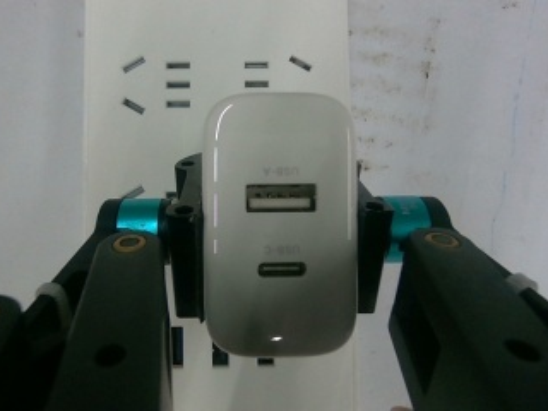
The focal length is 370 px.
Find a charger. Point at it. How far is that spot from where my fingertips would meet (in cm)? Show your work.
Where the fingertips would meet: pixel (263, 233), depth ≈ 11.2 cm
Charger: pixel (279, 223), depth ≈ 8.7 cm
Forward = object depth - fingertip depth = 8.7 - 11.2 = -2.5 cm
Right of the fingertips ≈ 0.2 cm
Down from the fingertips ≈ -0.4 cm
Total distance = √(forward² + right² + down²) = √((-2.5)² + 0.2² + (-0.4)²) = 2.5 cm
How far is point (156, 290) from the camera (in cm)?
6.5
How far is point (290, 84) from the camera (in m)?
0.118
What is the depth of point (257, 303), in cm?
8.8
